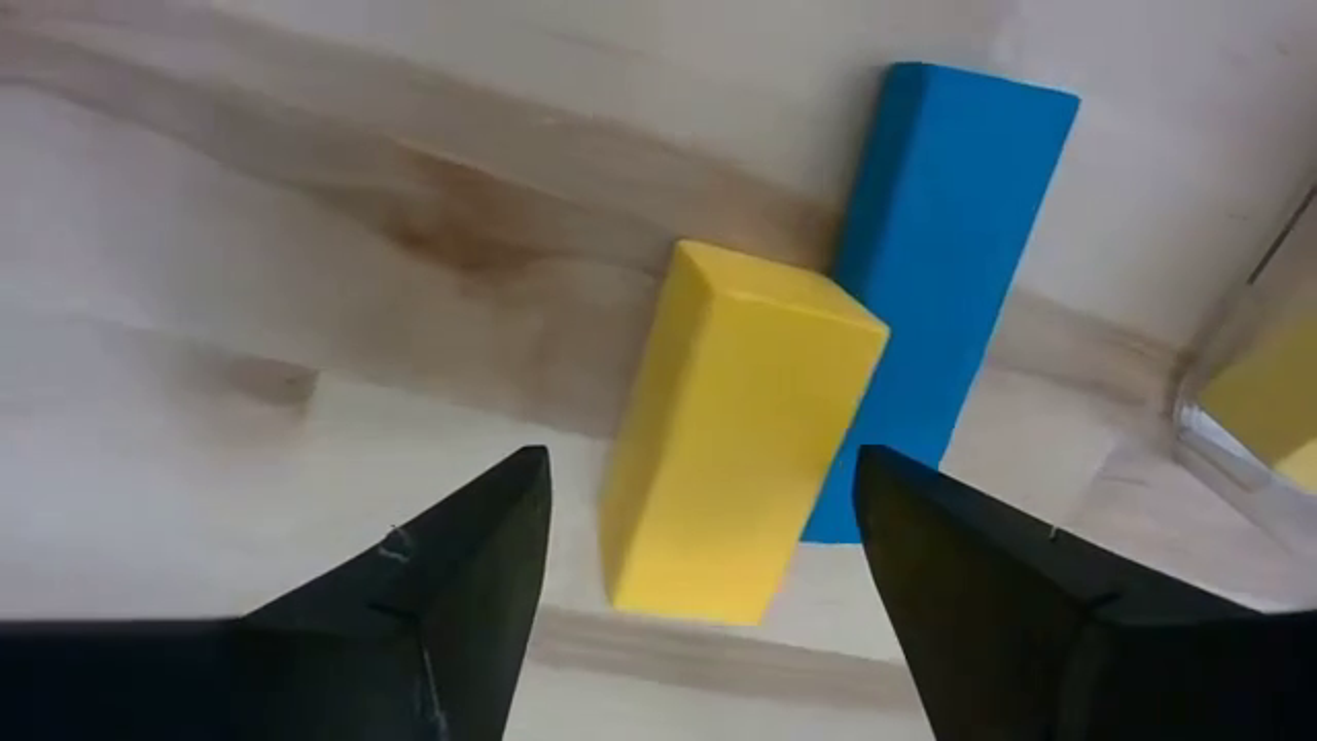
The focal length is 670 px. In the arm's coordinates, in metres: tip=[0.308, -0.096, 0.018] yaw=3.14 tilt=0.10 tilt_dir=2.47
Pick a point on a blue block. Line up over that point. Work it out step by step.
Blue block: pixel (937, 268)
Where the gripper would land: (718, 470)
Gap right in the picture ≈ 0.041 m
Gap up in the picture ≈ 0.029 m
Picture right, in the arm's axes = (cos(yaw), sin(yaw)) = (cos(3.14), sin(3.14)) = (-1.000, 0.002)
Picture up, in the arm's axes = (-sin(yaw), cos(yaw)) = (-0.002, -1.000)
Move = gap right * picture right + gap up * picture up = 0.041 * (-1.000, 0.002) + 0.029 * (-0.002, -1.000) = (-0.041, -0.029) m
New position = tip + move = (0.308, -0.096) + (-0.041, -0.029) = (0.267, -0.125) m
Distance to move = sqrt((-0.041)^2 + (-0.029)^2) = 0.050 m
Lined up to begin with (within 0.02 m)? 0.050 >= 0.02, so no
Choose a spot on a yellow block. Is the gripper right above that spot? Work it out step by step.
Yellow block: pixel (735, 431)
Where the gripper would land: (718, 470)
Gap right in the picture ≈ 0.003 m
Gap up in the picture ≈ 0.007 m
Picture right, in the arm's axes = (cos(yaw), sin(yaw)) = (cos(3.14), sin(3.14)) = (-1.000, 0.002)
Picture up, in the arm's axes = (-sin(yaw), cos(yaw)) = (-0.002, -1.000)
Move = gap right * picture right + gap up * picture up = 0.003 * (-1.000, 0.002) + 0.007 * (-0.002, -1.000) = (-0.003, -0.007) m
New position = tip + move = (0.308, -0.096) + (-0.003, -0.007) = (0.305, -0.103) m
Distance to move = sqrt((-0.003)^2 + (-0.007)^2) = 0.008 m
Lined up (within 0.02 m)? 0.008 < 0.02, so yes
